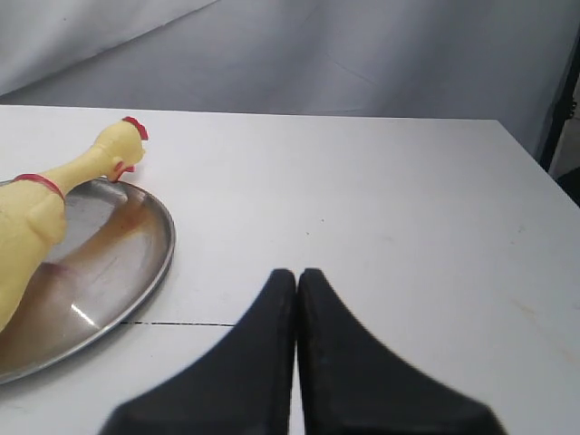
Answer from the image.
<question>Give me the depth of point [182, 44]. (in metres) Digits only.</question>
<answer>0.921</answer>
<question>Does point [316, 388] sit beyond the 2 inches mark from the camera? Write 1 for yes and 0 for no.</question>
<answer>1</answer>
